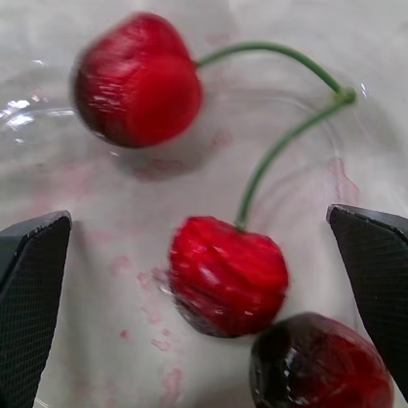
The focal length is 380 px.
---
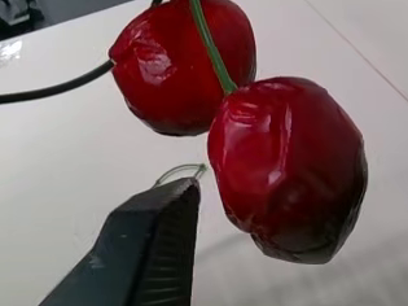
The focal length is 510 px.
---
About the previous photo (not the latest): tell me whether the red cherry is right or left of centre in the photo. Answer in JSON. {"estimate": "left"}
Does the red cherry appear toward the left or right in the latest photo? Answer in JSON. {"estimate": "right"}
